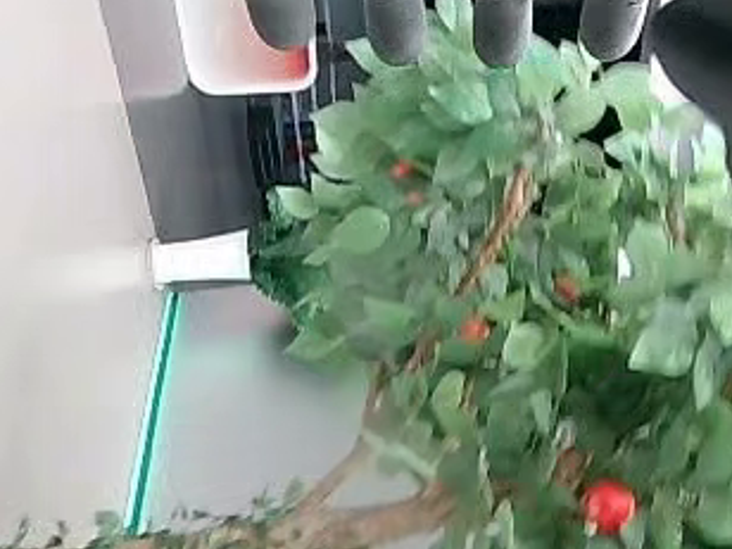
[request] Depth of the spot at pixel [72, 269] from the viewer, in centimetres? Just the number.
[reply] 102.4
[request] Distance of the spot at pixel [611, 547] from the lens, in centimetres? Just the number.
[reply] 51.4
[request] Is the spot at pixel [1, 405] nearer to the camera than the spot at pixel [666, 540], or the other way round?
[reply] spot at pixel [666, 540]
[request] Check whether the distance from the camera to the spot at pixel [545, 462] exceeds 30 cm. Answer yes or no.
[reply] yes
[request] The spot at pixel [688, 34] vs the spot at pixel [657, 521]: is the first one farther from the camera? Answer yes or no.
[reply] no
